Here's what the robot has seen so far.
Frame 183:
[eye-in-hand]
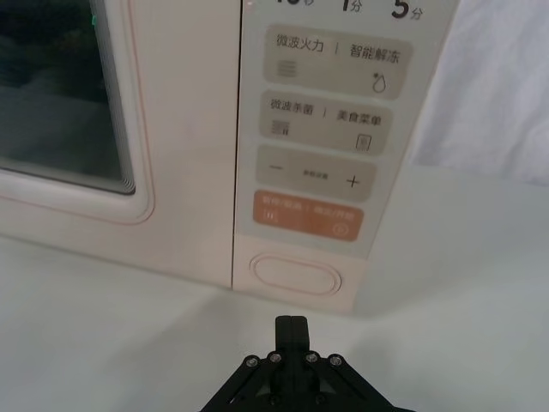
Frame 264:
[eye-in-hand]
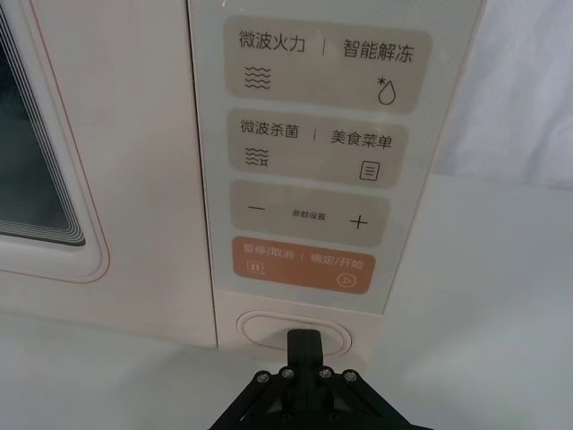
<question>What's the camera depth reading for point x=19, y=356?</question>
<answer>201 millimeters.</answer>
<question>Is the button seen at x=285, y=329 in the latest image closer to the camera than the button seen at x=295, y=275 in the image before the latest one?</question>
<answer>Yes.</answer>
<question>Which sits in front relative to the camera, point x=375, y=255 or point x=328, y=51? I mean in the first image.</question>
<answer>Point x=328, y=51.</answer>
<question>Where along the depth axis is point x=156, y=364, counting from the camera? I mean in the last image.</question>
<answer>203 millimeters.</answer>
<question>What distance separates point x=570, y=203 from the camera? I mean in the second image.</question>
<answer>377 millimeters.</answer>
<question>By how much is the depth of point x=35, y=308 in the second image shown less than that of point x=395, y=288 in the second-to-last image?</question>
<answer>64 millimeters.</answer>
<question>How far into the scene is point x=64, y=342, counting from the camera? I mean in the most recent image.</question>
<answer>209 millimeters.</answer>
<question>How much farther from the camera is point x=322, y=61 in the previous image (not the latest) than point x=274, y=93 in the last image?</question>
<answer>29 millimeters.</answer>
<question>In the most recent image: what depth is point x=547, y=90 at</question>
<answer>422 millimeters.</answer>
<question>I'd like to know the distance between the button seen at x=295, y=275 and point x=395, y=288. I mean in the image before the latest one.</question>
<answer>102 millimeters.</answer>
